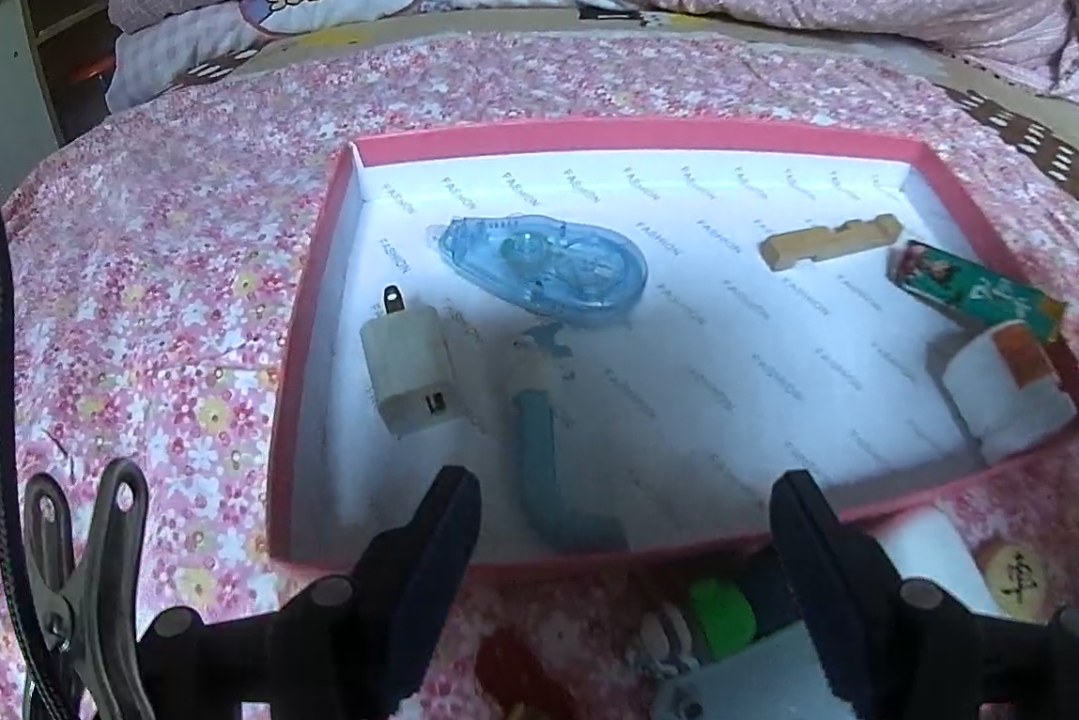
how long the blue tape dispenser located at (559, 270) is?
Answer: 78 mm.
Measure the blue tape dispenser located at (559, 270) to the pink-rimmed box located at (741, 371), straight line.
Answer: 74 mm.
